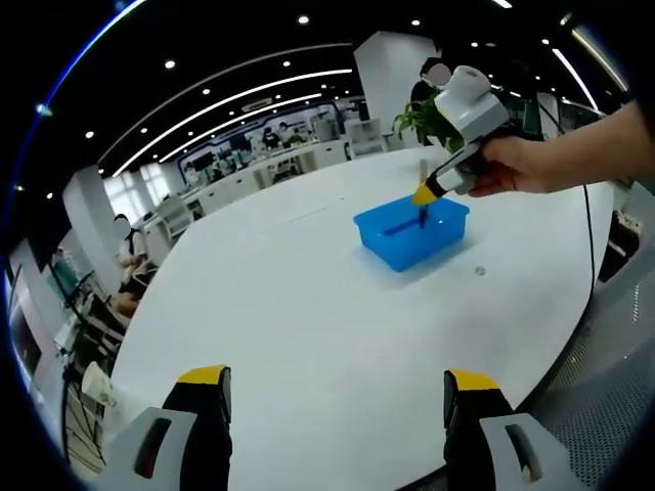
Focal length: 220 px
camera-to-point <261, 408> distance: 18 cm
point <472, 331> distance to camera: 20 cm
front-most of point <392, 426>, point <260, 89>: Point <392, 426>
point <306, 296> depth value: 31 cm
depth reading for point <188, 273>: 47 cm
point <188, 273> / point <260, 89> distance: 504 cm
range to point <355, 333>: 24 cm
